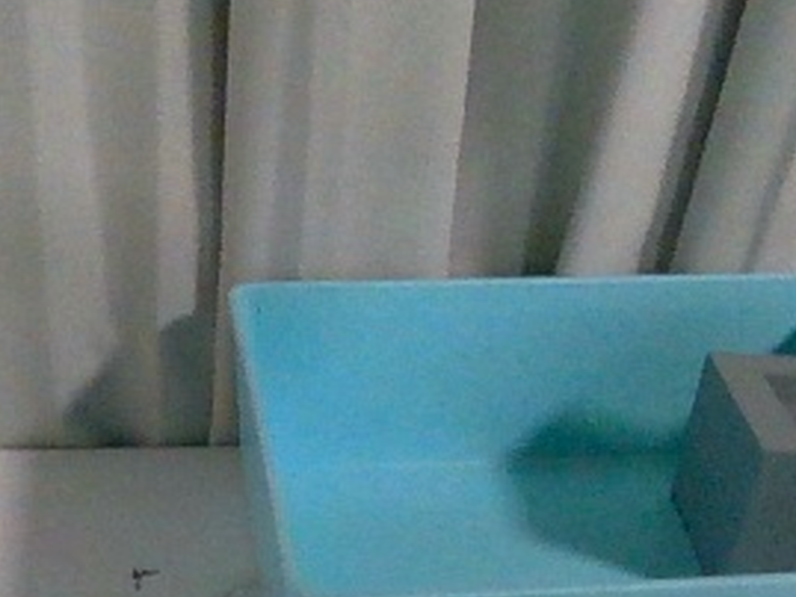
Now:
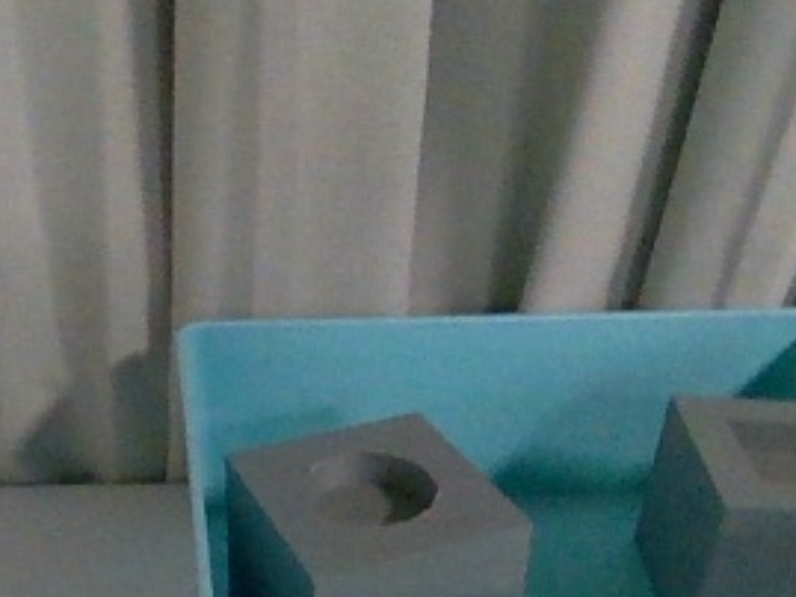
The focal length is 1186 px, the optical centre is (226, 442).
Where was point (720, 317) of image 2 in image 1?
[754, 281]
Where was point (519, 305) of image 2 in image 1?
[555, 269]
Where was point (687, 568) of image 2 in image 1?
[725, 518]
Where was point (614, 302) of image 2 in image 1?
[644, 271]
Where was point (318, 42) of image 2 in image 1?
[369, 11]
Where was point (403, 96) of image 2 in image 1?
[449, 64]
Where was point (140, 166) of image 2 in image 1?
[194, 133]
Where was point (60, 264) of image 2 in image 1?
[114, 229]
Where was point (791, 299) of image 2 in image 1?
out of view
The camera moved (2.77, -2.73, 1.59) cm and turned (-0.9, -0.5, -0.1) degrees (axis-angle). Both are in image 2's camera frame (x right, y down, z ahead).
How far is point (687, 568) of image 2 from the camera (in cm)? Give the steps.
In image 1: (725, 518)
Lens distortion: small
Without the rotation = (725, 518) rotated by (0.9, 0.5, 0.1) degrees = (737, 500)
Parallax in y = 500 - 568 = -68 px
Pixels from centre = 500 - 442 = 58 px
Depth = (focal length × move down - pixels from centre × move ahead) / parallax = (1186 × (-2.73) - 58 × 1.59) / (-68) = (-3237.78 - 92.22) / (-68) = -3330 / (-68) = 49.0 cm
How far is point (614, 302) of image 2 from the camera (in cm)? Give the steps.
In image 1: (644, 271)
Lens distortion: small
Without the rotation = (644, 271) rotated by (0.9, 0.5, 0.1) degrees = (657, 252)
Parallax in y = 252 - 302 = -50 px
Pixels from centre = 252 - 442 = -190 px
Depth = (focal length × move down - pixels from centre × move ahead) / parallax = (1186 × (-2.73) - (-190) × 1.59) / (-50) = (-3237.78 - (-302.1)) / (-50) = -2935.68 / (-50) = 58.7 cm
